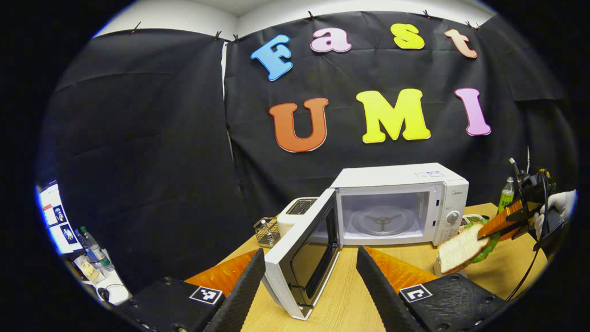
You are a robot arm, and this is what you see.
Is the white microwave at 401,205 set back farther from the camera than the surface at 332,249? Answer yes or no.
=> yes
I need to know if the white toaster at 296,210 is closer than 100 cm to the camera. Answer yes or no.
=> yes
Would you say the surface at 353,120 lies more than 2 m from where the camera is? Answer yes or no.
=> no
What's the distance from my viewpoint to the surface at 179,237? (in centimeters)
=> 73.0 cm
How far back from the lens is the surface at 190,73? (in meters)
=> 0.786 m
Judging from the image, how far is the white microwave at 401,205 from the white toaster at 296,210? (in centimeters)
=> 42.0 cm
